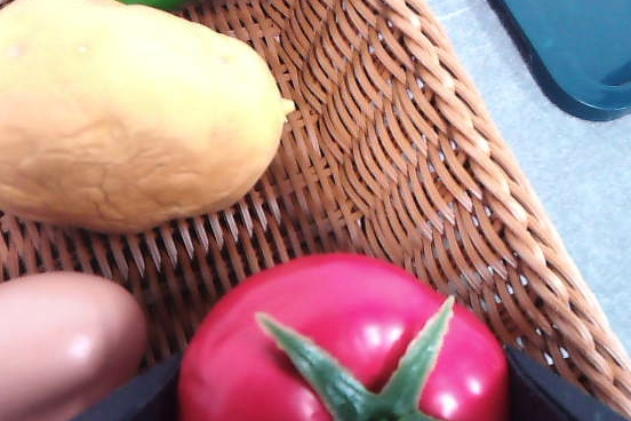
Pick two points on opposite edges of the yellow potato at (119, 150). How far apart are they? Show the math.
True size ≈ 6.3 cm
Edge pixels: (107, 232), (142, 6)
Size in pixels = √((142 - 107)² + (232 - 6)²) = 229 px
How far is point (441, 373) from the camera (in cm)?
9.6
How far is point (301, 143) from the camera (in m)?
0.196
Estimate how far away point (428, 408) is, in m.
0.093
